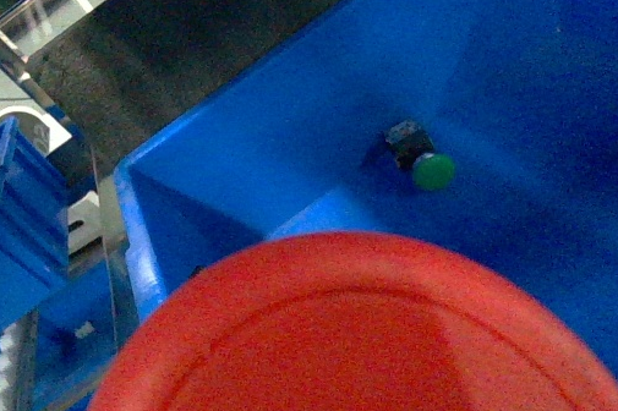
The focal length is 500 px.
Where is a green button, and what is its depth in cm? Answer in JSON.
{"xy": [432, 170], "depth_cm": 43.1}
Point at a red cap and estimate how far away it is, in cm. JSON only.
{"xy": [362, 359], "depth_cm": 7.9}
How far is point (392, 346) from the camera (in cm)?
7.7
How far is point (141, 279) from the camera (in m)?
0.318
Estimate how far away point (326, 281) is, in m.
0.106
